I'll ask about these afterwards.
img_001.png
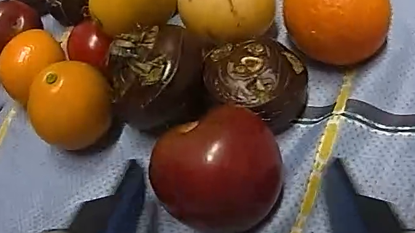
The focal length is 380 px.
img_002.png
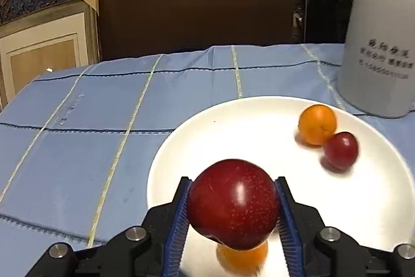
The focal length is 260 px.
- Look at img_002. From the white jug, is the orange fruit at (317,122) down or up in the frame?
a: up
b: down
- b
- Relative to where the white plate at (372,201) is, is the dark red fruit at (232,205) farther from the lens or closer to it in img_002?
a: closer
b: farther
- a
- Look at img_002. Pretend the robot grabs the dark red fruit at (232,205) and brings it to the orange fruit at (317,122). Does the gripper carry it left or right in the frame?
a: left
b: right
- b
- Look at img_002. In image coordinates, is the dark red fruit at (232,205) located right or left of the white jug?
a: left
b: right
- a
